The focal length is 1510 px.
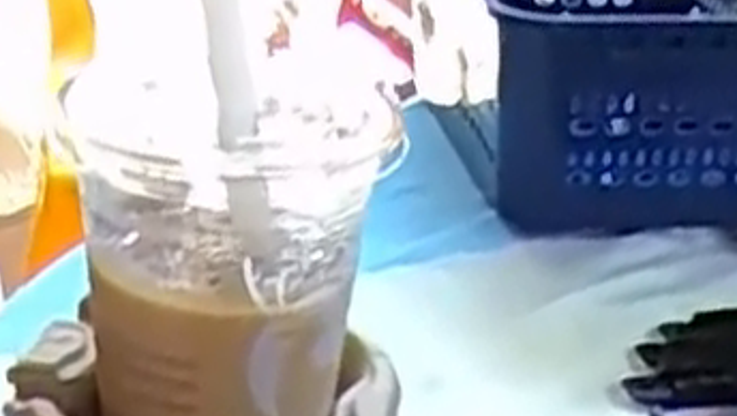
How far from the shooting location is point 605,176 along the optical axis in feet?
2.202

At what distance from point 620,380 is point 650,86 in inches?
5.88

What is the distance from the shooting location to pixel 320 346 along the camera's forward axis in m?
0.419

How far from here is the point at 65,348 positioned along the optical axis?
0.457 m

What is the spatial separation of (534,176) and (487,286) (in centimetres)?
7.1

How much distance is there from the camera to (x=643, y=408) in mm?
538

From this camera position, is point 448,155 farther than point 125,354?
Yes

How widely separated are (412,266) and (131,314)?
9.77 inches

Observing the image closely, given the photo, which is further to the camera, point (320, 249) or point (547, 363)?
point (547, 363)

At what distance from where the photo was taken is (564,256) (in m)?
0.659

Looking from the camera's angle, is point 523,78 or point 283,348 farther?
point 523,78

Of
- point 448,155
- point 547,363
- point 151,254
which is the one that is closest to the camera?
point 151,254

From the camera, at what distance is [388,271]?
24.45 inches

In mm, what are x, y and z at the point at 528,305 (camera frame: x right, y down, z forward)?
(63, 38, 602)

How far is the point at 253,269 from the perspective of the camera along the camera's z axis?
39.4 centimetres

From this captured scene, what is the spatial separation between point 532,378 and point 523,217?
0.476 feet

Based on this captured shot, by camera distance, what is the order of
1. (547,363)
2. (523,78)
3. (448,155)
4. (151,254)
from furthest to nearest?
(448,155) > (523,78) > (547,363) > (151,254)

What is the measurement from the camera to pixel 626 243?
676mm

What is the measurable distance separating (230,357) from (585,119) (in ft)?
0.953

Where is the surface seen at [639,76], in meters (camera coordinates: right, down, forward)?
(0.115, -0.056, 0.646)

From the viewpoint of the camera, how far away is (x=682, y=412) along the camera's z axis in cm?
53.5

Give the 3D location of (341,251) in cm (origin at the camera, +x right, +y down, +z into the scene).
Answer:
(-0.7, 1.2, 41.7)

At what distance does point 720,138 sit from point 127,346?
34.7cm
